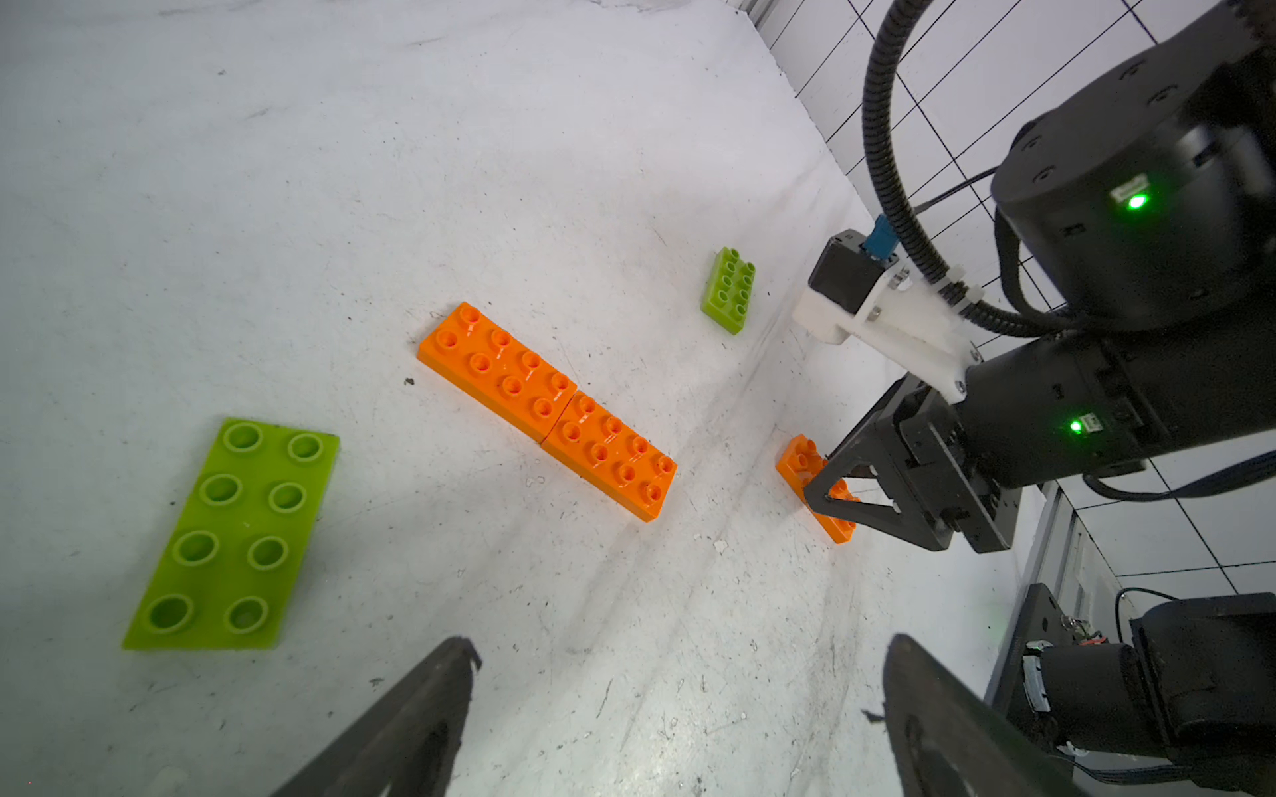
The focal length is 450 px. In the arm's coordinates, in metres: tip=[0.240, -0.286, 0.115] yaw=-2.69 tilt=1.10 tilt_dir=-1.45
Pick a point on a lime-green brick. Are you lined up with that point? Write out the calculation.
Lime-green brick: pixel (234, 539)
Where the gripper would land if lowered straight down: (515, 666)
Offset right in the picture ≈ -0.092 m
Offset up in the picture ≈ 0.029 m
Picture right, in the arm's axes = (cos(yaw), sin(yaw)) = (cos(-2.69), sin(-2.69)) = (-0.900, -0.436)
Picture up, in the arm's axes = (-sin(yaw), cos(yaw)) = (0.436, -0.900)
Move = offset right · picture right + offset up · picture up = -0.092 · (-0.900, -0.436) + 0.029 · (0.436, -0.900) = (0.095, 0.014) m
Target = tip + move = (0.240, -0.286) + (0.095, 0.014) = (0.335, -0.272) m
Distance to move = √(0.095² + 0.014²) = 0.096 m
Lined up (within 0.02 m)? 0.096 ≥ 0.02, so no
